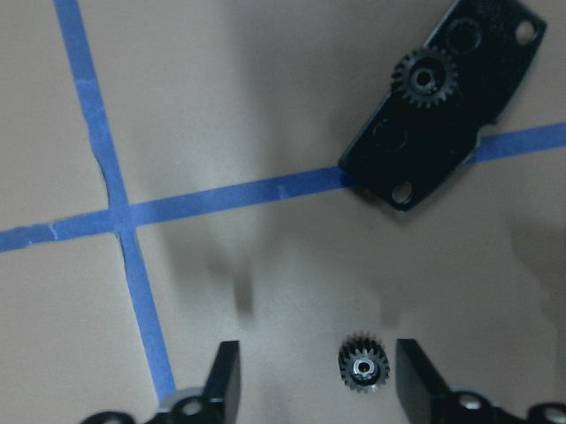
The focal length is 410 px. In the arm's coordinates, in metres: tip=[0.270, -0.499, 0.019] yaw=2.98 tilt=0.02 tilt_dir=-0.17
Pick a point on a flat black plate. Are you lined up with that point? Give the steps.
Flat black plate: at (471, 99)
Where the gripper would land: (314, 335)
Error right in the image ≈ 0.060 m
Error up in the image ≈ 0.100 m
Image right, in the arm's axes = (cos(yaw), sin(yaw)) = (cos(2.98), sin(2.98)) = (-0.987, 0.161)
Image up, in the arm's axes = (-sin(yaw), cos(yaw)) = (-0.161, -0.987)
Move = error right * image right + error up * image up = 0.060 * (-0.987, 0.161) + 0.100 * (-0.161, -0.987) = (-0.075, -0.089) m
Target = tip + move = (0.270, -0.499) + (-0.075, -0.089) = (0.195, -0.588) m
Distance to move = sqrt((-0.075)^2 + (-0.089)^2) = 0.116 m
Lined up (within 0.02 m)? 0.116 >= 0.02, so no
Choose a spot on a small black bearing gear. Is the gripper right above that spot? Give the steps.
Small black bearing gear: at (364, 364)
Where the gripper would land: (314, 335)
Error right in the image ≈ 0.022 m
Error up in the image ≈ -0.012 m
Image right, in the arm's axes = (cos(yaw), sin(yaw)) = (cos(2.98), sin(2.98)) = (-0.987, 0.161)
Image up, in the arm's axes = (-sin(yaw), cos(yaw)) = (-0.161, -0.987)
Move = error right * image right + error up * image up = 0.022 * (-0.987, 0.161) + (-0.012) * (-0.161, -0.987) = (-0.020, 0.015) m
Target = tip + move = (0.270, -0.499) + (-0.020, 0.015) = (0.250, -0.484) m
Distance to move = sqrt((-0.020)^2 + 0.015^2) = 0.025 m
Lined up (within 0.02 m)? 0.025 >= 0.02, so no
